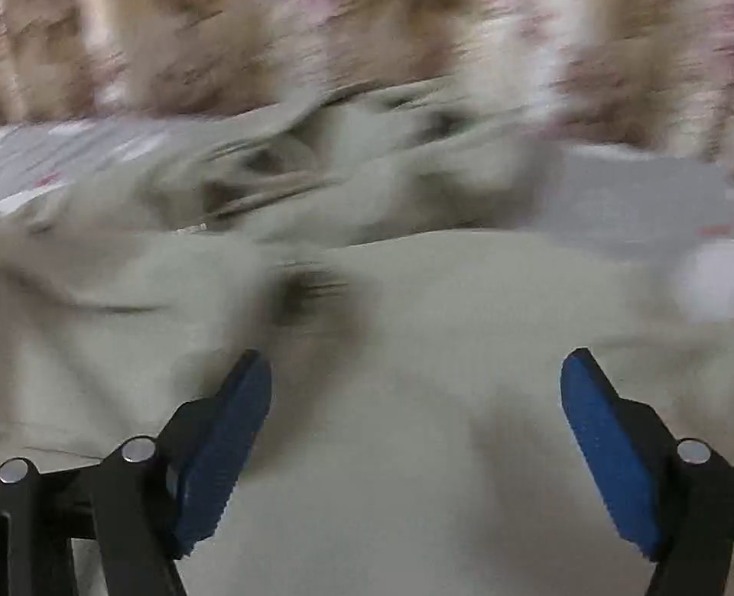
<question>Point [252, 220] or point [417, 39], farther from camera? Tell me briefly.</question>
<answer>Comparing point [417, 39] and point [252, 220], the more distant object is point [417, 39].</answer>
<question>Point [355, 485] or point [47, 52], farther from camera? Tell me briefly.</question>
<answer>Comparing point [47, 52] and point [355, 485], the more distant object is point [47, 52].</answer>
<question>Point [112, 96] or point [275, 464], farther from camera? Tell me briefly.</question>
<answer>Comparing point [275, 464] and point [112, 96], the more distant object is point [112, 96].</answer>
<question>Point [588, 545] closer than 10 inches to the lens? Yes or no?</question>
<answer>Yes.</answer>
<question>What is the Euclidean distance between point [47, 52] and point [417, 39], in inches? Tell me briefly.</question>
<answer>The segment joining point [47, 52] and point [417, 39] has a length of 20.2 inches.</answer>
<question>How far off is point [112, 96] from point [275, 464], in inches? Tell me briefly.</question>
<answer>Measured in 3D, the distance from point [275, 464] to point [112, 96] is 19.1 inches.</answer>
